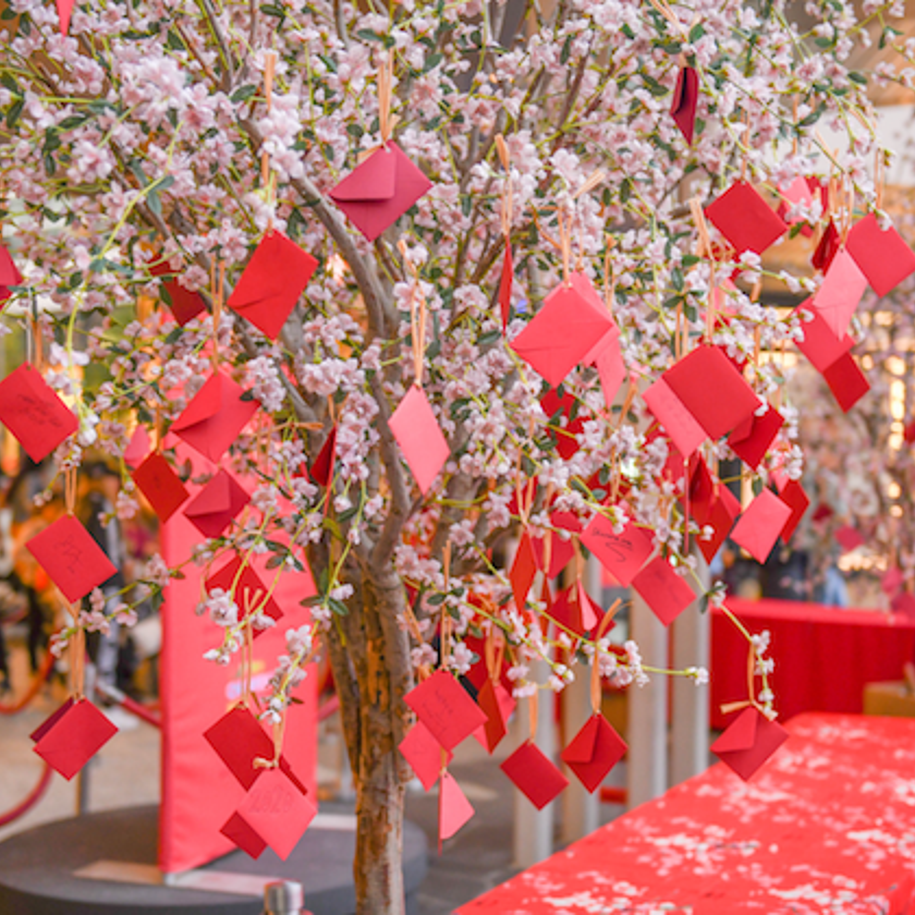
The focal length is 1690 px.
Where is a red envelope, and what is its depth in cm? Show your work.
Pixel: (565, 330)
Edge pixels: (534, 369), (593, 284)
Apparent size = √((593 − 534)² + (369 − 284)²) = 103 px
Actual size ≈ 11.2 cm
Distance from the camera = focal length × actual size / apparent size = 1690 × 11.2 / 103 = 183.8 cm
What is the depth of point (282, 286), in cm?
179.6
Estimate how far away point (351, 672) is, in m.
2.19
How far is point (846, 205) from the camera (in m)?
2.03
